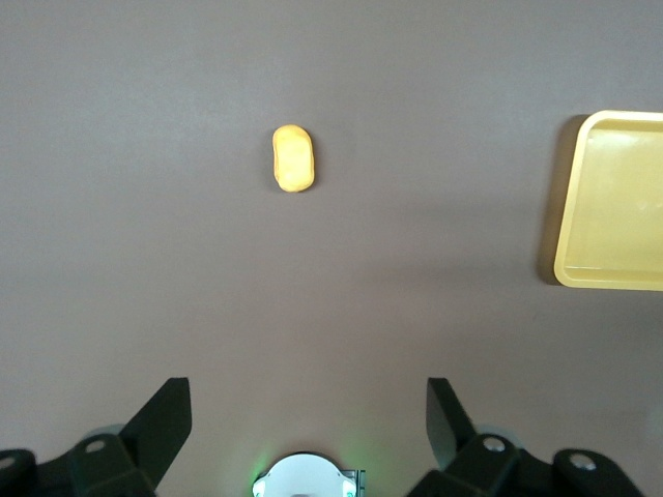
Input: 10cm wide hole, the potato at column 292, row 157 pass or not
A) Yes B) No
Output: A)
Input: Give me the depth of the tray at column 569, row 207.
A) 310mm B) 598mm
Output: B)
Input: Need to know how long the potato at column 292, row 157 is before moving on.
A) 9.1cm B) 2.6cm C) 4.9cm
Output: A)
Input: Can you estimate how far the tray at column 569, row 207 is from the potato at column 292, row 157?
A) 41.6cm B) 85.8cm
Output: A)
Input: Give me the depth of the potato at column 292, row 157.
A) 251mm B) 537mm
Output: B)
